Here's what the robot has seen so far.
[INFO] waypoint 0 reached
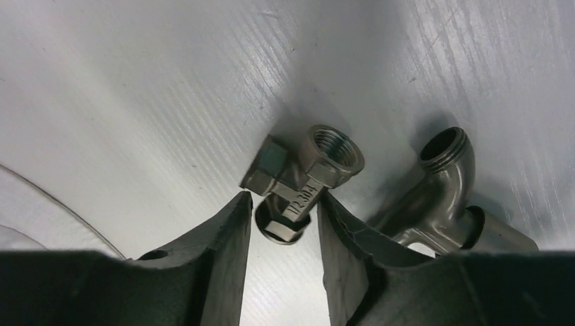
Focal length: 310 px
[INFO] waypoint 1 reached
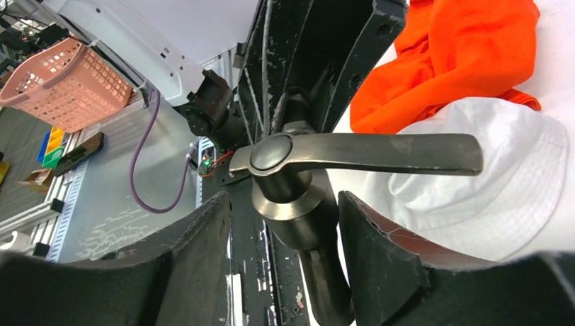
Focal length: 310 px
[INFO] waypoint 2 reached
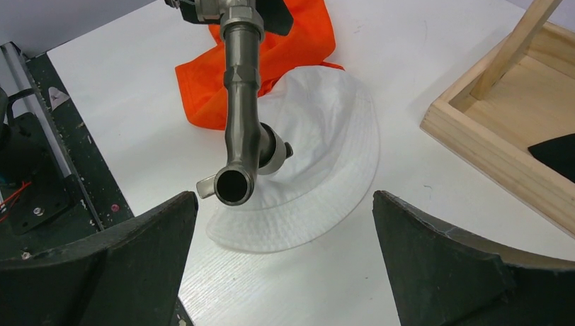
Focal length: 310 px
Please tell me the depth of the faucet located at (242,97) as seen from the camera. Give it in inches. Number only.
6.2
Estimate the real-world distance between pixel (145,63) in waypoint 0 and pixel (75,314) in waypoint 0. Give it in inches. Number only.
4.9
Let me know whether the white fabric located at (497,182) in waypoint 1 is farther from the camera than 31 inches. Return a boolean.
false
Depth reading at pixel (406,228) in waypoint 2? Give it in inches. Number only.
4.3
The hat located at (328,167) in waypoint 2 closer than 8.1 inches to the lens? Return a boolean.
false
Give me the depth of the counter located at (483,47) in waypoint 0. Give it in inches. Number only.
4.0
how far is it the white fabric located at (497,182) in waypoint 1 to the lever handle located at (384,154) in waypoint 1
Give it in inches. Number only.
12.4
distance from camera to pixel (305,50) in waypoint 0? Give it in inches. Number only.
4.5
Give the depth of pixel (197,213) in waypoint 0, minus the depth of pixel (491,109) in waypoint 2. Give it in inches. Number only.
-9.4
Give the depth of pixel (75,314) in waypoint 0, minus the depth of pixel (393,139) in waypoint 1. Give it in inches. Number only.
-2.7
